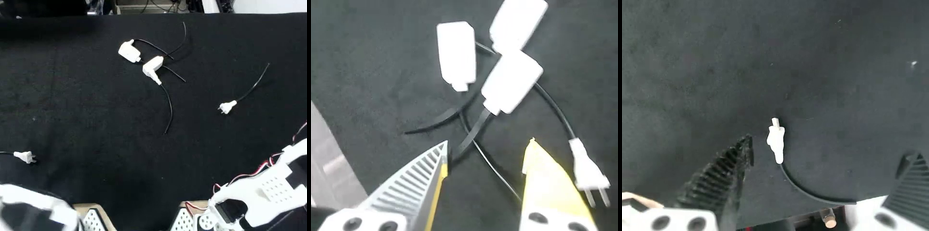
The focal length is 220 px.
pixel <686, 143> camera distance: 23 cm
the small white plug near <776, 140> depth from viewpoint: 21 cm
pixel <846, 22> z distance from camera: 19 cm
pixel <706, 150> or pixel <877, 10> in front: pixel <877, 10>
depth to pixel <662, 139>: 22 cm
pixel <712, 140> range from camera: 23 cm
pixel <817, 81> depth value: 21 cm
